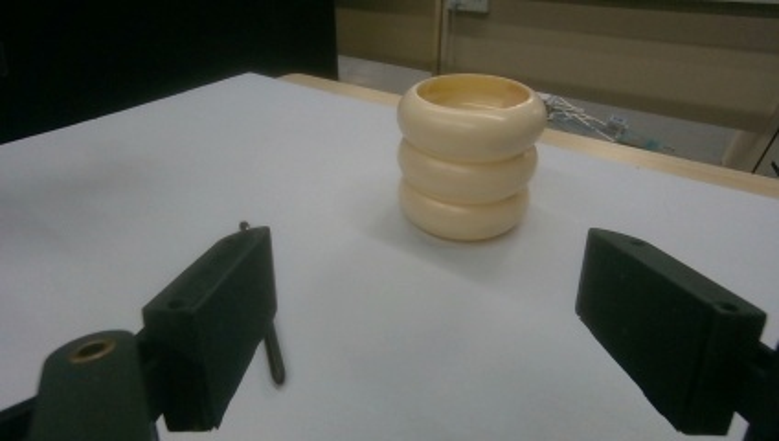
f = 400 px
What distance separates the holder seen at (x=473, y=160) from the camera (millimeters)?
259 mm.

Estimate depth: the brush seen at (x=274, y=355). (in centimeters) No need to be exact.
22 cm or so.

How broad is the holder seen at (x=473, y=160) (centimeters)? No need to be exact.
10 cm, roughly.

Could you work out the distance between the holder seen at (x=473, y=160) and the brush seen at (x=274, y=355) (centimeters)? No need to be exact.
Just about 17 cm.

